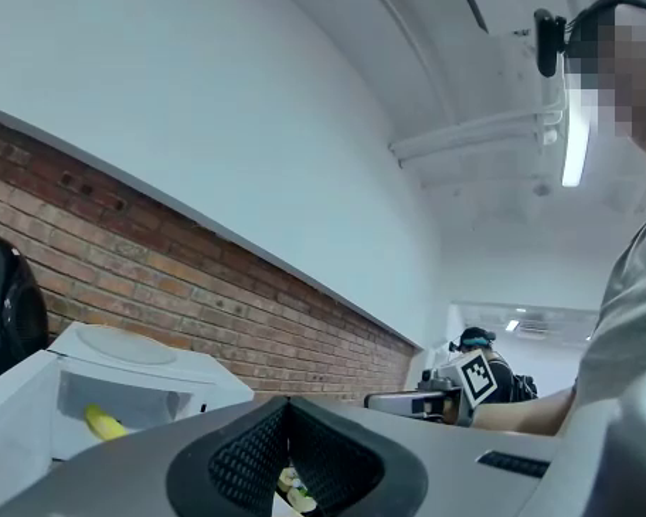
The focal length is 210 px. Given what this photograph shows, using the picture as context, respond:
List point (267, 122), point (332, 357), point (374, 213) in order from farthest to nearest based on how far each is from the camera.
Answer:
1. point (374, 213)
2. point (332, 357)
3. point (267, 122)

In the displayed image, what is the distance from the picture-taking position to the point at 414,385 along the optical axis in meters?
2.25

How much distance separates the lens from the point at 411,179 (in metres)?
1.99

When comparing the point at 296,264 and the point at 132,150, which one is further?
the point at 296,264

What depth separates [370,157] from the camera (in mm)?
1366

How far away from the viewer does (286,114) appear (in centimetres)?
83.1

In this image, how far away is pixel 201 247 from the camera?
665 mm

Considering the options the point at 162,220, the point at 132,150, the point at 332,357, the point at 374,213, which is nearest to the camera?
the point at 132,150

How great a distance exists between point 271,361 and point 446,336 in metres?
2.43

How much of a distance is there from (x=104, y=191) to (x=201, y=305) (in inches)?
19.07

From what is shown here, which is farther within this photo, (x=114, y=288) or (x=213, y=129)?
(x=213, y=129)

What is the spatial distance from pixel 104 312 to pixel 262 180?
664 mm

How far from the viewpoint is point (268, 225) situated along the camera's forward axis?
2.406 ft

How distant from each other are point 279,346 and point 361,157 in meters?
1.16

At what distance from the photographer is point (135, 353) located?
31.5 centimetres

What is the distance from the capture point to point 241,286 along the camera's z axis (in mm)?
774

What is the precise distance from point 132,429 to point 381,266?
1.44 m

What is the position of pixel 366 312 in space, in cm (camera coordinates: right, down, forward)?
(26.3, 31.5, 125.8)

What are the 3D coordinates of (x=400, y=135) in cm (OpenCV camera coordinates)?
(70.9, -110.9, 183.8)

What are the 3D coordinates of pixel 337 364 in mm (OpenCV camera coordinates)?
(109, 657, 1239)

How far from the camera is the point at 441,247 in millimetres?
2871

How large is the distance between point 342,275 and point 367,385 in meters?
1.10

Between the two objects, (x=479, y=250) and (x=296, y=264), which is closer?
(x=296, y=264)
